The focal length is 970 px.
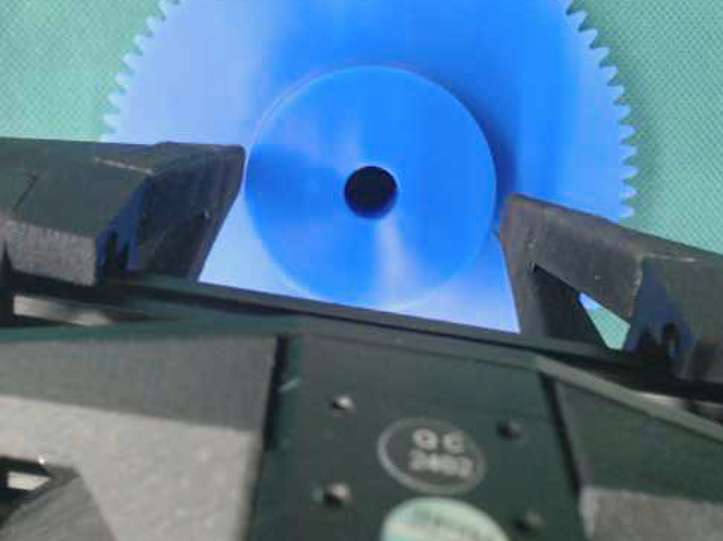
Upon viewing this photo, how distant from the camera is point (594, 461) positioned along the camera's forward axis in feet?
0.292

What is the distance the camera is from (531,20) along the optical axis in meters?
0.204

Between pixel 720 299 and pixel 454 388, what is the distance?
48 millimetres

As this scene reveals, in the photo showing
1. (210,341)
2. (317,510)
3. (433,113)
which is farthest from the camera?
(433,113)

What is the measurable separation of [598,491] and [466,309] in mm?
134

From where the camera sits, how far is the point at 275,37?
0.204 meters

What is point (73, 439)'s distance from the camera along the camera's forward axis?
0.287ft

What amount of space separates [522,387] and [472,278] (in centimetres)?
12.1

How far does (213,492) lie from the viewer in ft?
0.281

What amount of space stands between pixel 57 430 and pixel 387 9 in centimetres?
13.8

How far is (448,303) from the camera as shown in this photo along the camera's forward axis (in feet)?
0.717

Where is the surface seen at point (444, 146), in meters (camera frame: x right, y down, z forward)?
(0.017, -0.026, 0.204)

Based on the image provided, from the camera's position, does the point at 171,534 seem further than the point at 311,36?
No

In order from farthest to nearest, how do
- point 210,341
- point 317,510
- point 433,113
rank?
point 433,113 → point 210,341 → point 317,510

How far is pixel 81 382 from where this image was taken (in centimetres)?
9.1

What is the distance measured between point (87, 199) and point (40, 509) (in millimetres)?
40

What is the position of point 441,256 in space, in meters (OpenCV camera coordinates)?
(0.017, -0.003, 0.208)

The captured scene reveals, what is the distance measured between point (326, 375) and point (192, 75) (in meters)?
0.129

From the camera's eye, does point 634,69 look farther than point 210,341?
Yes

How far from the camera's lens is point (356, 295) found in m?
0.209

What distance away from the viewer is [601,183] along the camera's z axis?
21.5 cm

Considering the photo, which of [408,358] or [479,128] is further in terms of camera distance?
[479,128]

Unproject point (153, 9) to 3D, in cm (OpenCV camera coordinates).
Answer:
(-4.6, -5.8, 21.5)
